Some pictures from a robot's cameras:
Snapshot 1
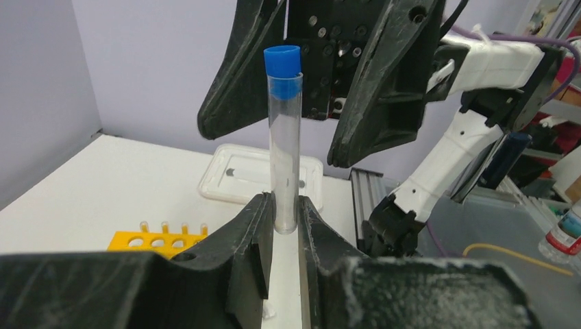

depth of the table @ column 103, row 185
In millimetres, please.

approximately 656 millimeters

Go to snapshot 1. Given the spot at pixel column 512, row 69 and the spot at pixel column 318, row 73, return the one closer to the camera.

the spot at pixel column 318, row 73

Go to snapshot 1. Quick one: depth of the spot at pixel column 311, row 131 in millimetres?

approximately 814 millimeters

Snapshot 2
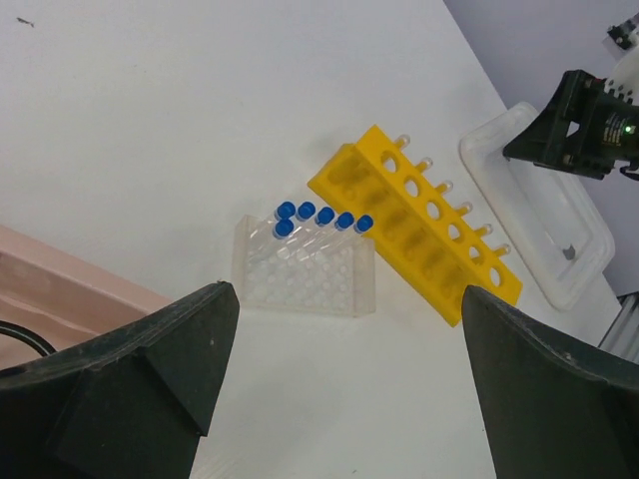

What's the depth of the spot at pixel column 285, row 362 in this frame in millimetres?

approximately 395 millimeters

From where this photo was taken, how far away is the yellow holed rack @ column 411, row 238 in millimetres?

approximately 487 millimeters

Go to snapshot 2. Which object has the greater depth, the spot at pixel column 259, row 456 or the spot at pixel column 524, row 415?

the spot at pixel column 259, row 456

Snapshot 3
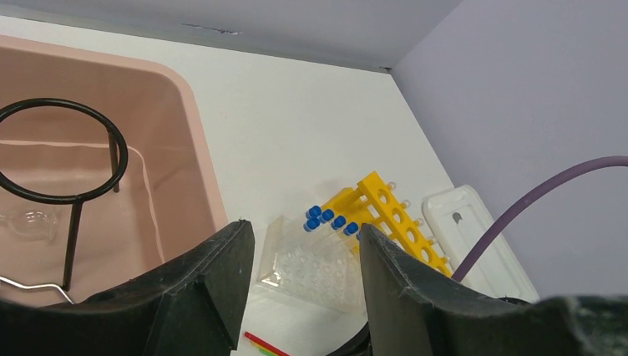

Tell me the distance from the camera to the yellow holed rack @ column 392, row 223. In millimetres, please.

approximately 462 millimeters

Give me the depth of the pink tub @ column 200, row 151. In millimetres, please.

approximately 282 millimeters

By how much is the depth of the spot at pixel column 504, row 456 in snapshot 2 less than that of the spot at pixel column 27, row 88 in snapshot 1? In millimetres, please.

508 millimeters

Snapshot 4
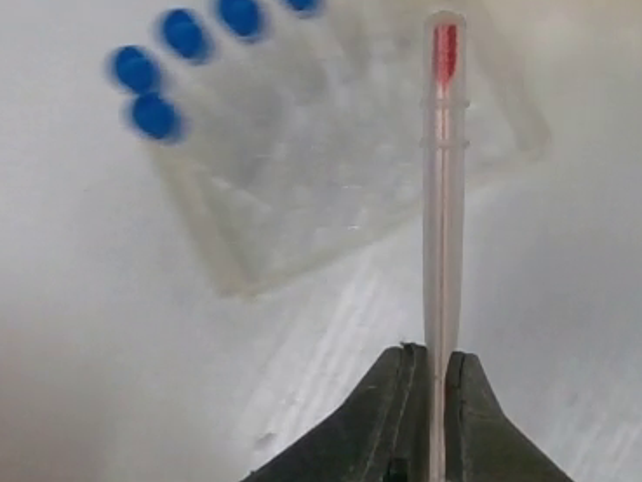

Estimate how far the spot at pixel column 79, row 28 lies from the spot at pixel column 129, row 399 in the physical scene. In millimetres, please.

approximately 149 millimeters

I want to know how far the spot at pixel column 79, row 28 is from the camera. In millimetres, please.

approximately 328 millimeters

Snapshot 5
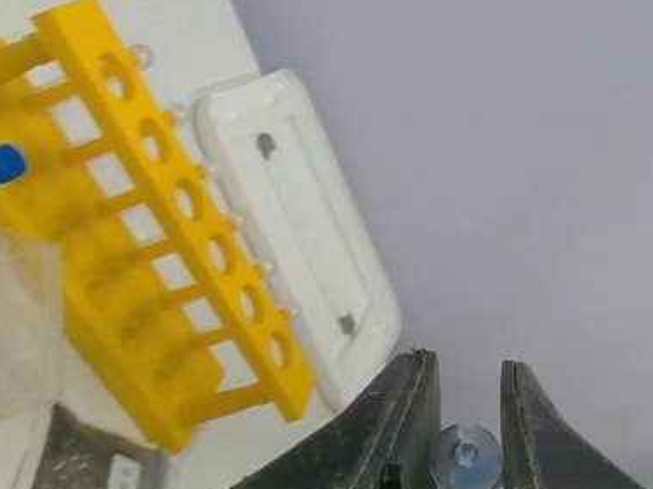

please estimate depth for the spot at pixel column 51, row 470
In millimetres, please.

approximately 378 millimeters

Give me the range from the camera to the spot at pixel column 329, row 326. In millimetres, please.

approximately 698 millimeters

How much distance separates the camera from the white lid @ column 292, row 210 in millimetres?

approximately 707 millimeters

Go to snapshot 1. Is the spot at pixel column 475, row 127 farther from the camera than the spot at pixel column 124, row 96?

no

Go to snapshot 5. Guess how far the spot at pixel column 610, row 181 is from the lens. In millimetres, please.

approximately 748 millimeters

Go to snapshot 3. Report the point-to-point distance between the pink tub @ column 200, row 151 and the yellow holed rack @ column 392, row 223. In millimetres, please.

approximately 272 millimeters

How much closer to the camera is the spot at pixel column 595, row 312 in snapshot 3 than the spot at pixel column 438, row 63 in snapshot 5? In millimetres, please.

724 millimeters

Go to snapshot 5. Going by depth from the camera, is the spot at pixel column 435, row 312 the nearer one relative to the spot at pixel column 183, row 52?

no

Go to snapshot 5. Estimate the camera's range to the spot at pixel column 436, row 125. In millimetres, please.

approximately 777 millimeters

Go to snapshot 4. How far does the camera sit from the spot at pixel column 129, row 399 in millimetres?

approximately 311 millimeters

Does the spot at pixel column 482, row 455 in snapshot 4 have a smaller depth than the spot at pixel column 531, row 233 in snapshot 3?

yes

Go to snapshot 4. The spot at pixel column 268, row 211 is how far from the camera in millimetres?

approximately 308 millimeters

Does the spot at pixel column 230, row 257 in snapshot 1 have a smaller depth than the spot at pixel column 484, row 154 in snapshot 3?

yes

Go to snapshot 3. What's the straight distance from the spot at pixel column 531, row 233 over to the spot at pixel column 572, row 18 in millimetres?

approximately 416 millimeters

